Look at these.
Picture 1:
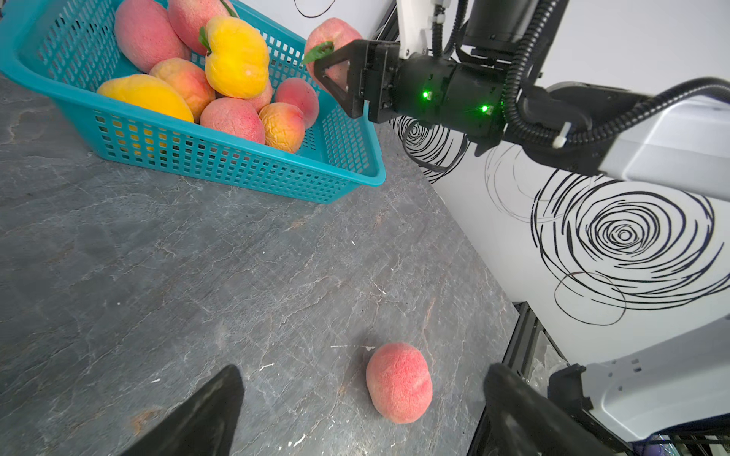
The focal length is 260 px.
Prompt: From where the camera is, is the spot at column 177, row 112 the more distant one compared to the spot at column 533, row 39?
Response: Yes

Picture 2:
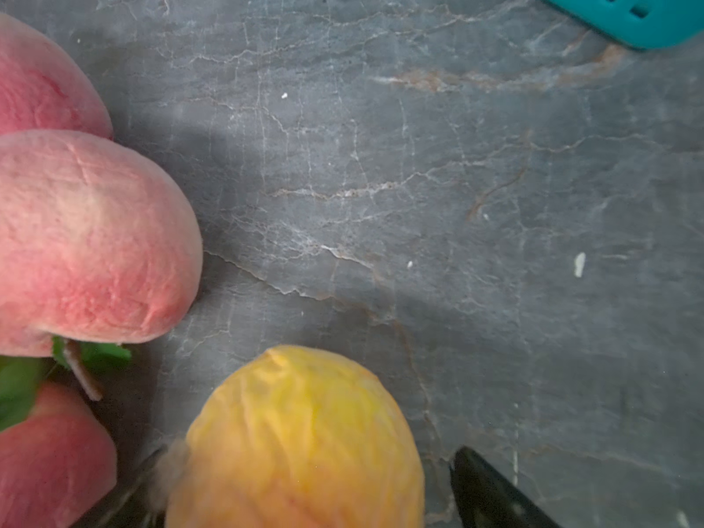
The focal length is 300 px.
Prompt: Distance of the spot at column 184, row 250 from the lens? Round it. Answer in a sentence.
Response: I'd estimate 0.09 metres.

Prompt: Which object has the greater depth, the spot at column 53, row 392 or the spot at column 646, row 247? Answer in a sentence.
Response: It would be the spot at column 646, row 247.

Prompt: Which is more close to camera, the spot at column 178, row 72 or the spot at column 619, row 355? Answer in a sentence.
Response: The nearer one is the spot at column 619, row 355.

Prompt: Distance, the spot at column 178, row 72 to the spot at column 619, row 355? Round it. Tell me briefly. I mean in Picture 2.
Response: Close to 0.23 metres.

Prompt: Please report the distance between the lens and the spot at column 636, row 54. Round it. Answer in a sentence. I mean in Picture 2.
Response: The depth is 0.14 metres.

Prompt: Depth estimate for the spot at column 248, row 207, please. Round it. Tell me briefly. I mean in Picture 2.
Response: Roughly 0.14 metres.

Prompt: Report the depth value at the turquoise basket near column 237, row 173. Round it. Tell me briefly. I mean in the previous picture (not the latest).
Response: Roughly 0.31 metres.

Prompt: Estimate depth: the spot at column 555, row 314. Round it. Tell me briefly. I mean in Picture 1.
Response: 0.61 metres or so.

